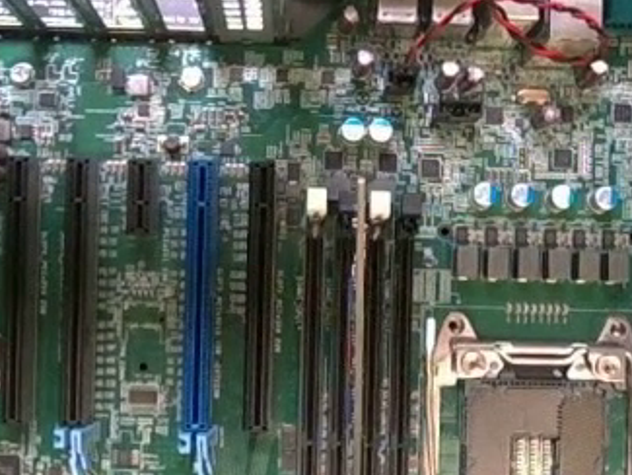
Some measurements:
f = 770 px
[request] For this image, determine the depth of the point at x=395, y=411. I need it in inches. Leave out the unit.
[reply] 10.1
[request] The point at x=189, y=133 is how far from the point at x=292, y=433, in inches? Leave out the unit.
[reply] 4.3
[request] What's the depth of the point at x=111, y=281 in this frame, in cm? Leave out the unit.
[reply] 26.1
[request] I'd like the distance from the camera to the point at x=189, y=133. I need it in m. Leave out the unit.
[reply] 0.267
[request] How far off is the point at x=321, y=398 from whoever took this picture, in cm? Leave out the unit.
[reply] 25.7
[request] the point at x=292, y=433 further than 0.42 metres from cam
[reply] Nope.
